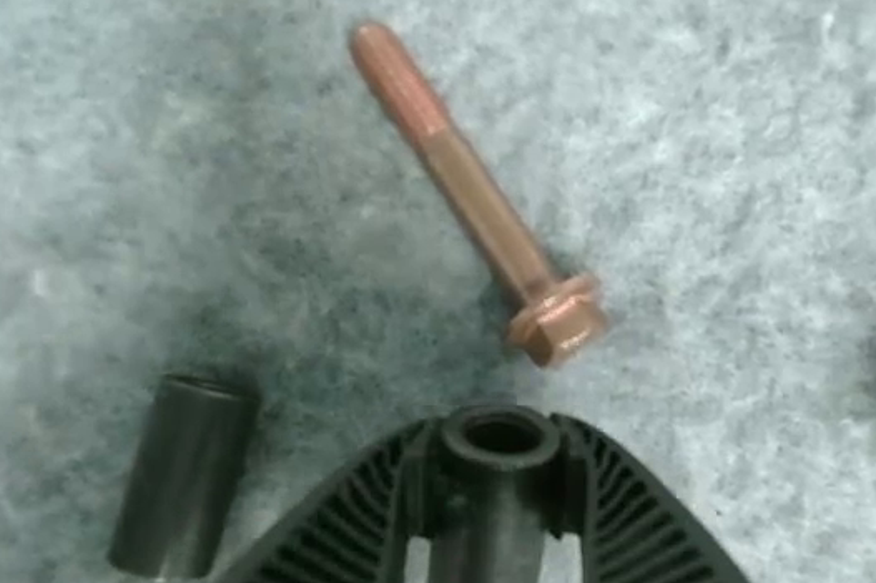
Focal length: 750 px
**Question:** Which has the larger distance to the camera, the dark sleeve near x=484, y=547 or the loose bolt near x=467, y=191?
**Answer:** The loose bolt.

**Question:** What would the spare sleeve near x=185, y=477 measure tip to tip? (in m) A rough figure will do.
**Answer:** Approximately 0.04 m.

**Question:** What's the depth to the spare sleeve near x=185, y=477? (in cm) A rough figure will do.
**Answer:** Approximately 13 cm.

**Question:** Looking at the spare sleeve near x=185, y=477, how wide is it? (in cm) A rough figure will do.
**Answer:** Approximately 2 cm.

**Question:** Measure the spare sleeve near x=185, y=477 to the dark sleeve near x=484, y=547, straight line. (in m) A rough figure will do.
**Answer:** Approximately 0.06 m.

